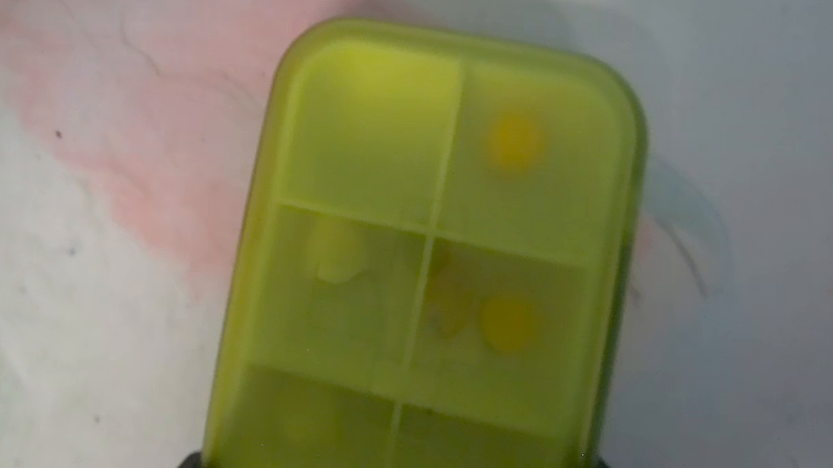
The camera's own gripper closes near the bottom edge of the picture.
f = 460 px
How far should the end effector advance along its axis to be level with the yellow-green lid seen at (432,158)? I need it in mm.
About 14 millimetres, forward only.
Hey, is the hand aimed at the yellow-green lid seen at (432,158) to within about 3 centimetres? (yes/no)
No.
